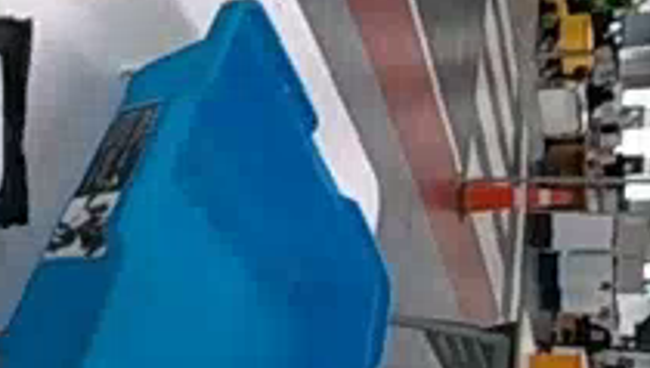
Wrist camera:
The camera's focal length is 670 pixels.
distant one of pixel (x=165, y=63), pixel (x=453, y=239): Pixel (x=453, y=239).
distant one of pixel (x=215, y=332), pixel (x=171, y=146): Pixel (x=215, y=332).
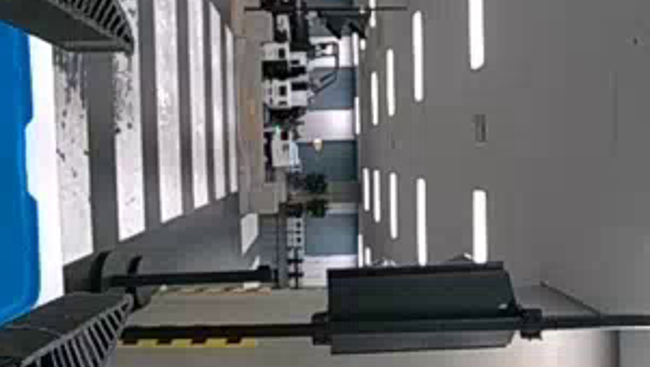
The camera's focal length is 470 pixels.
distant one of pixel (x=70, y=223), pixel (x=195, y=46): Pixel (x=195, y=46).
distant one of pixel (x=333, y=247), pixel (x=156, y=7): Pixel (x=333, y=247).
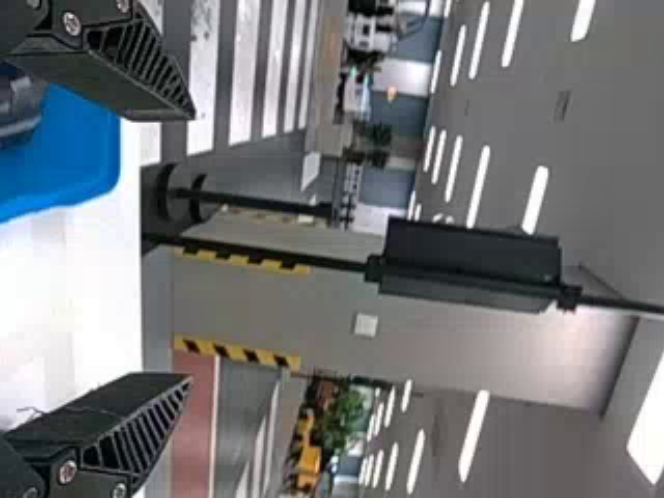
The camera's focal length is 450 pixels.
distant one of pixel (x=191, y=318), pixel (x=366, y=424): Pixel (x=366, y=424).
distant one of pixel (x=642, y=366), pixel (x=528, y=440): Pixel (x=528, y=440).
